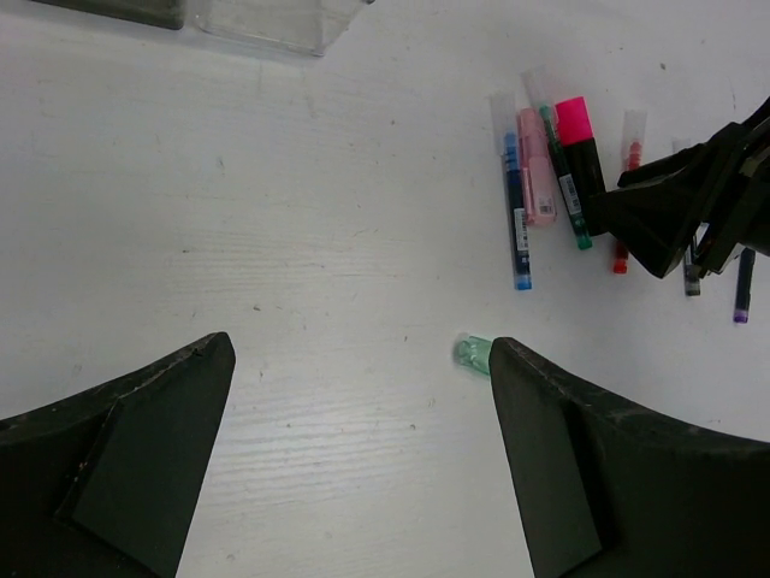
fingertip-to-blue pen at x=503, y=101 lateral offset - Right: 10 cm
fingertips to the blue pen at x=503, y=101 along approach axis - 24 cm
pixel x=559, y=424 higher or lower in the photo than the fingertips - Lower
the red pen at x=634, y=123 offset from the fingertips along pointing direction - 29 cm
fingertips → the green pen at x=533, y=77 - 30 cm
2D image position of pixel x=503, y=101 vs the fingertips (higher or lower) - Higher
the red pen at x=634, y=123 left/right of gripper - Right
